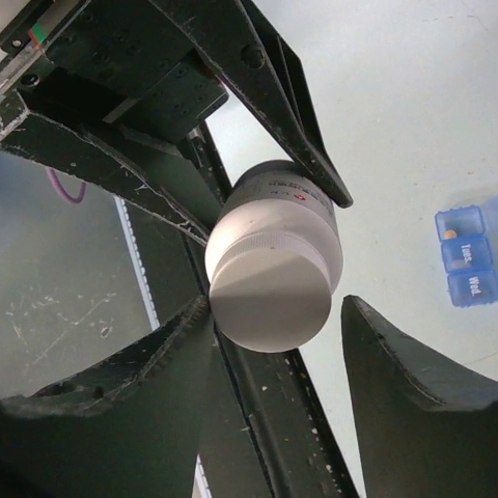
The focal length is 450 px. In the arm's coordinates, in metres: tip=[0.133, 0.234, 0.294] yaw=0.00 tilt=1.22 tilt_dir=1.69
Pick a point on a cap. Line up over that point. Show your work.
Cap: pixel (270, 301)
Spot straight below the gripper: (278, 302)
Error right in the image ~ 0.001 m
Error up in the image ~ -0.002 m
Image right, in the arm's axes = (cos(yaw), sin(yaw)) = (cos(0.00), sin(0.00)) = (1.000, 0.000)
Image up, in the arm's axes = (-sin(yaw), cos(yaw)) = (0.000, 1.000)
Move = error right * image right + error up * image up = 0.001 * (1.000, 0.000) + (-0.002) * (0.000, 1.000) = (0.001, -0.002) m
Target = tip + move = (0.133, 0.234) + (0.001, -0.002) = (0.134, 0.232) m
Distance to move = sqrt(0.001**2 + (-0.002)**2) = 0.002 m
Lined up before moving (within 0.02 m)? 0.002 < 0.02, so yes
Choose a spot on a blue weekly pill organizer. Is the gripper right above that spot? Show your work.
Blue weekly pill organizer: pixel (471, 254)
Spot straight below the gripper: (278, 302)
Error right in the image ~ 0.085 m
Error up in the image ~ 0.084 m
Image right, in the arm's axes = (cos(yaw), sin(yaw)) = (cos(0.00), sin(0.00)) = (1.000, 0.000)
Image up, in the arm's axes = (-sin(yaw), cos(yaw)) = (0.000, 1.000)
Move = error right * image right + error up * image up = 0.085 * (1.000, 0.000) + 0.084 * (0.000, 1.000) = (0.085, 0.084) m
Target = tip + move = (0.133, 0.234) + (0.085, 0.084) = (0.218, 0.318) m
Distance to move = sqrt(0.085**2 + 0.084**2) = 0.120 m
Lined up (within 0.02 m)? 0.120 >= 0.02, so no
